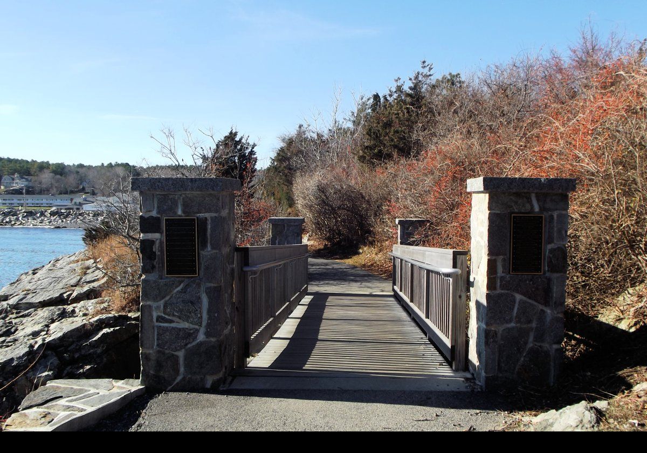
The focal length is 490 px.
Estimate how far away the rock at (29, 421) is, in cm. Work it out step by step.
Edge pixels: (6, 420), (54, 418)
Real size ~ 33.7 cm
Apparent size = sqrt((54 - 6)**2 + (420 - 418)**2) = 48 px
Depth = focal length * real size / apparent size = 490 * 33.7 / 48 = 344.0 cm
